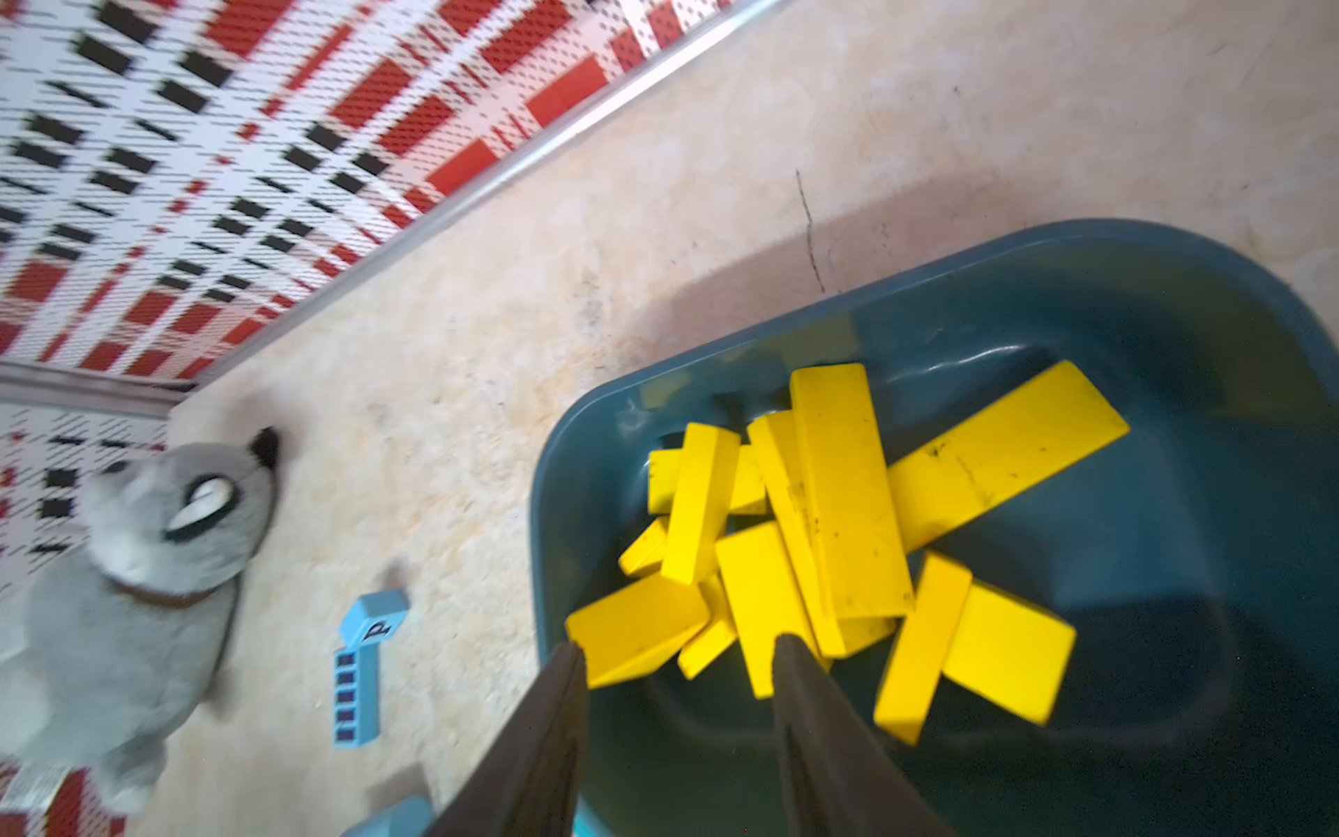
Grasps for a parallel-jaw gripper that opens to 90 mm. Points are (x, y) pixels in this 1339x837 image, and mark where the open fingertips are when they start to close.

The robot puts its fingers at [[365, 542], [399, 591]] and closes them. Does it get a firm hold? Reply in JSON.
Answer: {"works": false, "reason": "finger_hits_object"}

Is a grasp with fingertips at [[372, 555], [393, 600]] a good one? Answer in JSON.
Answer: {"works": false, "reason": "finger_hits_object"}

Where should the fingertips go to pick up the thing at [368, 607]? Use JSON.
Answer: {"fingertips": [[381, 562], [391, 675]]}

